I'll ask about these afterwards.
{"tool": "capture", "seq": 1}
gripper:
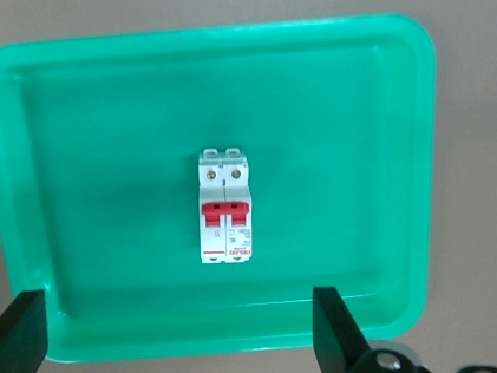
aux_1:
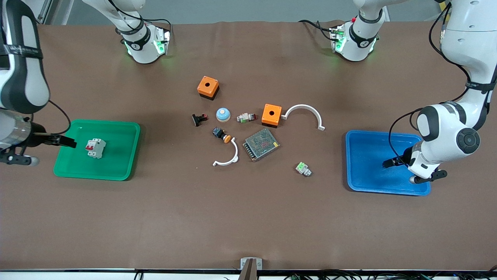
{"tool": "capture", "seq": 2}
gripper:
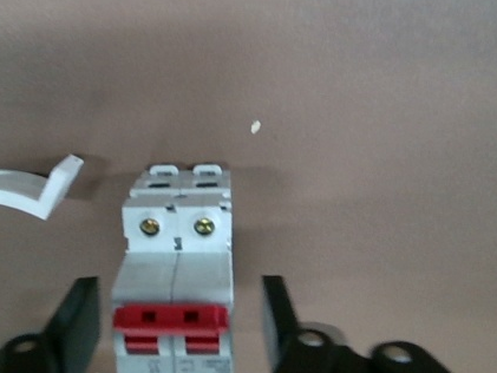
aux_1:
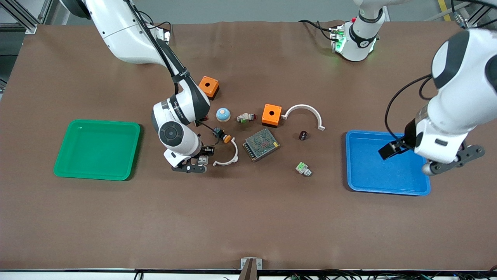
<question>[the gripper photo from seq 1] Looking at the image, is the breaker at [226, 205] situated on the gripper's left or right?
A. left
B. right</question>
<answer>B</answer>
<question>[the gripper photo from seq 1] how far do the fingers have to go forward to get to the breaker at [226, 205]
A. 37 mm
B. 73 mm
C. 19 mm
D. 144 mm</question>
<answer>D</answer>
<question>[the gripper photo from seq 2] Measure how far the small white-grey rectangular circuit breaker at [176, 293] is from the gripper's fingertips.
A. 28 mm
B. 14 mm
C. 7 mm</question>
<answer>A</answer>
